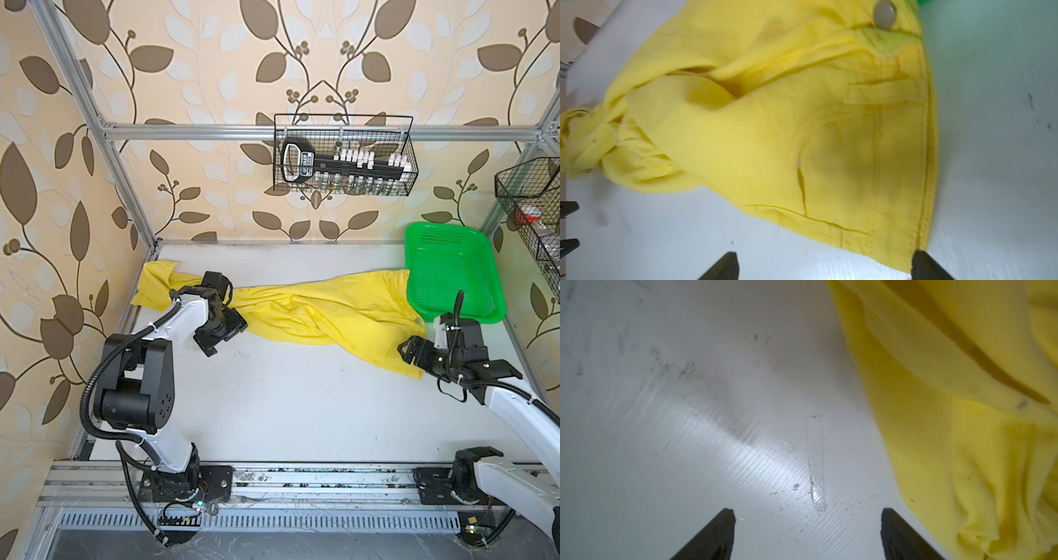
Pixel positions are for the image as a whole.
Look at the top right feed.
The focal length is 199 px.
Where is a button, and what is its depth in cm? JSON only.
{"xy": [884, 11], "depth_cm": 14.6}
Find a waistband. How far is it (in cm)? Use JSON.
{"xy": [928, 149], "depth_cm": 14.0}
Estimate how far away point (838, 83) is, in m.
0.154
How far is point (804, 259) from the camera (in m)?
0.187
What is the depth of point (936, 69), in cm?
14.8
